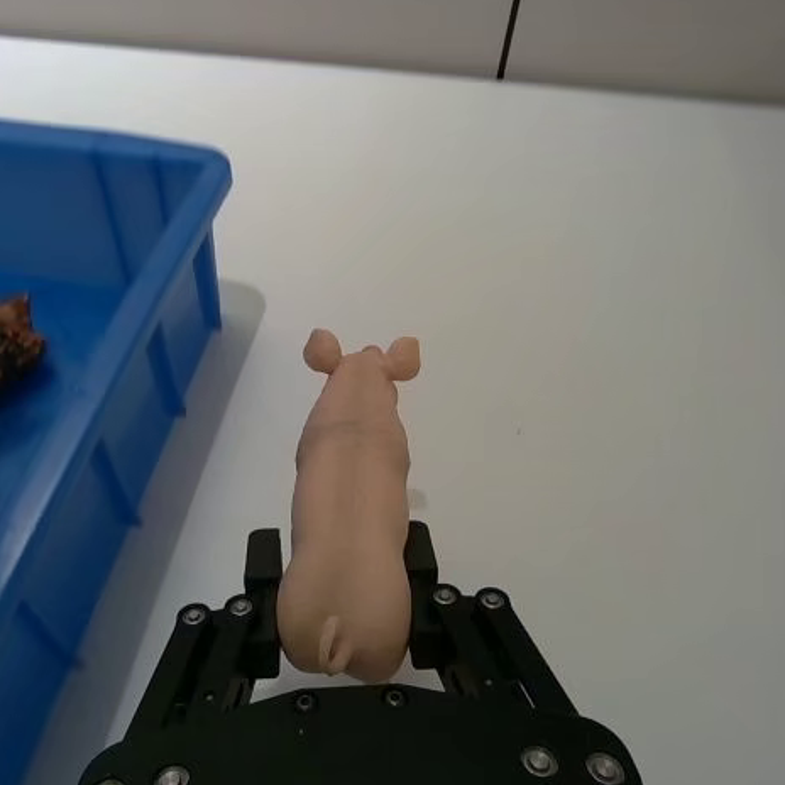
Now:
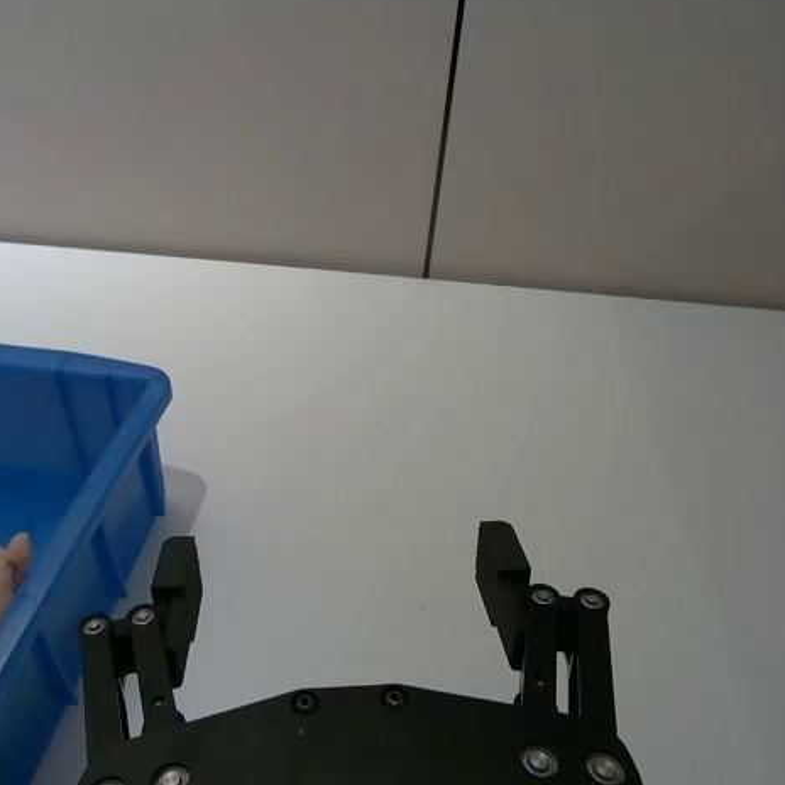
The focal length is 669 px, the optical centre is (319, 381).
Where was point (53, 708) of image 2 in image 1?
[115, 528]
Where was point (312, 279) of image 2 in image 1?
[369, 82]
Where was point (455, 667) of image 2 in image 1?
[554, 494]
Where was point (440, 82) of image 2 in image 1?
out of view
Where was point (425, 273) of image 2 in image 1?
[500, 74]
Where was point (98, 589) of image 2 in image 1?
[155, 402]
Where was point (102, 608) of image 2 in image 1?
[160, 426]
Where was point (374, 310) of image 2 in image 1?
[443, 116]
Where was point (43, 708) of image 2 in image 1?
[105, 524]
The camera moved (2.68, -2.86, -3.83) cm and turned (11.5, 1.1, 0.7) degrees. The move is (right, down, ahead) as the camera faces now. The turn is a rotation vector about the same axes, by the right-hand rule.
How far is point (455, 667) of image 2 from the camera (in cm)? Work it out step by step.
Same point in image 1: (554, 494)
Lens distortion: small
With the camera's turn undone = (554, 494) rotated by (-11.5, -1.1, -0.7) degrees = (555, 635)
Parallax in x = 555 - 455 = 100 px
Pixels from centre = 555 - 319 = 236 px
Depth = (focal length · move right - pixels from centre · move ahead) / parallax = (669 · 2.68 - 236 · (-3.83)) / 100 = (1792.92 - (-903.88)) / 100 = 2696.8 / 100 = 27.0 cm
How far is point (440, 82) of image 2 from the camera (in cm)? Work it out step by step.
Same point in image 1: out of view, so can't triangulate
Depth ≈ 43.4 cm
